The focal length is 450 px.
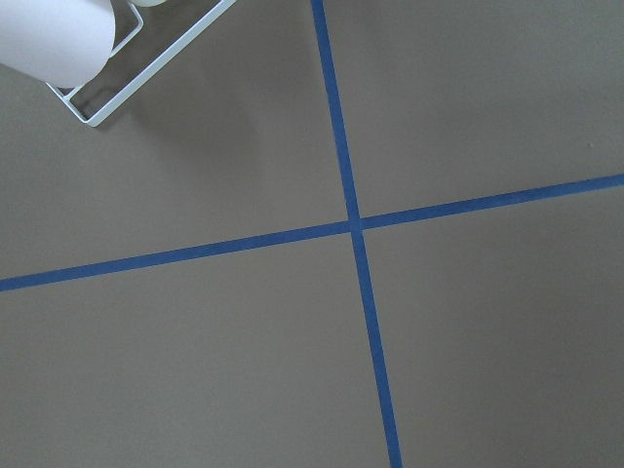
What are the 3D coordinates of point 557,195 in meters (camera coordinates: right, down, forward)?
(0.204, -0.034, 0.378)

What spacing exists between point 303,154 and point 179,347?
0.193 meters

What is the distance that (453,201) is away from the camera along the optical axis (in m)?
0.379

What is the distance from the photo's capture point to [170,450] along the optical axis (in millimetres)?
382

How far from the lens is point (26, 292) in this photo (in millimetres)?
383

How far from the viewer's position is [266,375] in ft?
1.250

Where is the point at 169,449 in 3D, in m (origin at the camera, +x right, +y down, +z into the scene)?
(-0.121, 0.180, 0.382)

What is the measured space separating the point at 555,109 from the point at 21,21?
0.386 m

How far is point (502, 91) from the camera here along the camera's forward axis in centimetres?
37.9

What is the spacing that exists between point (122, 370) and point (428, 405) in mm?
259

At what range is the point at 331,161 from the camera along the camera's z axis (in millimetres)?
381

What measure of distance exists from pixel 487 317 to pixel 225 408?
0.761 feet

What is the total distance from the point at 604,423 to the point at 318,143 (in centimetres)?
33.6

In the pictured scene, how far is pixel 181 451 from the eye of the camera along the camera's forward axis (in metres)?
0.382

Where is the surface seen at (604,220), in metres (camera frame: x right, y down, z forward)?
(0.243, -0.013, 0.378)

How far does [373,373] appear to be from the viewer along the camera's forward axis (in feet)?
1.247

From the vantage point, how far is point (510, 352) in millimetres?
379

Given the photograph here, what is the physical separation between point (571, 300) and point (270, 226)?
25.9cm
